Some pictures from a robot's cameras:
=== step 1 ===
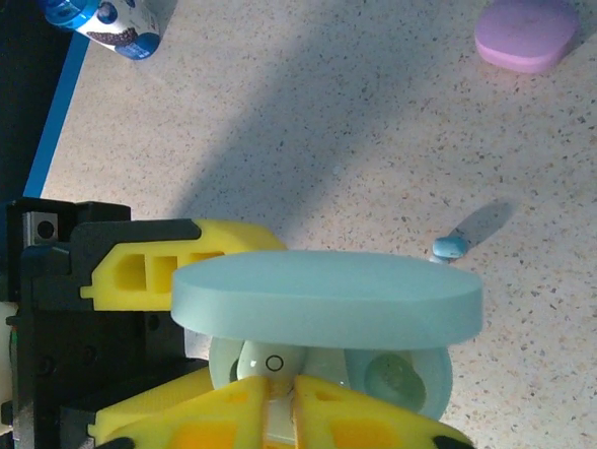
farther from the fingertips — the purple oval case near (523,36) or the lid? The purple oval case.
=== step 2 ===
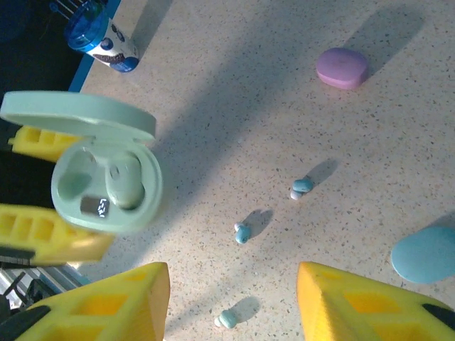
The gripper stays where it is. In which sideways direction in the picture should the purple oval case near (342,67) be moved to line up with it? Left.
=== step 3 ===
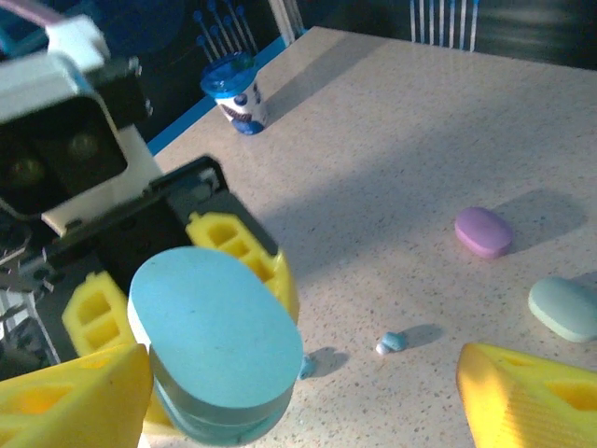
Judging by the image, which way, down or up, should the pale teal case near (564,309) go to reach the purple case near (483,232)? Up.
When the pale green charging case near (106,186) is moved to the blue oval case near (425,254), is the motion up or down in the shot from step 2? Down.
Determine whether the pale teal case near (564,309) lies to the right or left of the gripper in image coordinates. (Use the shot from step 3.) Right.
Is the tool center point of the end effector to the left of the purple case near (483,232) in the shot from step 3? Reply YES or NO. YES.
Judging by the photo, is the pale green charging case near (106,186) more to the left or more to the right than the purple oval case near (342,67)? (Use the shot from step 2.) Left.
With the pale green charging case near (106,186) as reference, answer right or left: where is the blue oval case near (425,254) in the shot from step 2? Right.
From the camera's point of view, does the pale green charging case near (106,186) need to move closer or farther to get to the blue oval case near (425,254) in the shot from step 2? Farther.
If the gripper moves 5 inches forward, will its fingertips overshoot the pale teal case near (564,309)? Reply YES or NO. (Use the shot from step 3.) NO.
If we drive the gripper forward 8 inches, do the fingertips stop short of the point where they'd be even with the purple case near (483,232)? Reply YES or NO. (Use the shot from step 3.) YES.
